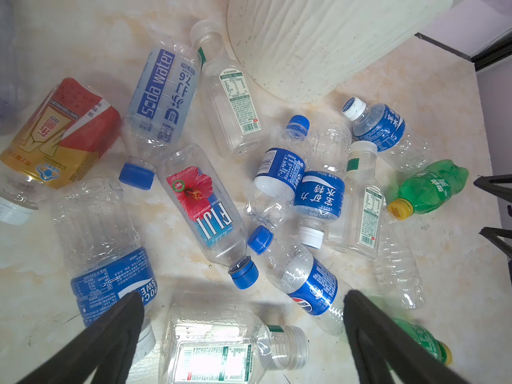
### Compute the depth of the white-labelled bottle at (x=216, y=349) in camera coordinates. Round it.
approx. 20 cm

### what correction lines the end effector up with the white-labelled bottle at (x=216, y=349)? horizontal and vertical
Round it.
left: 2 cm and down: 13 cm

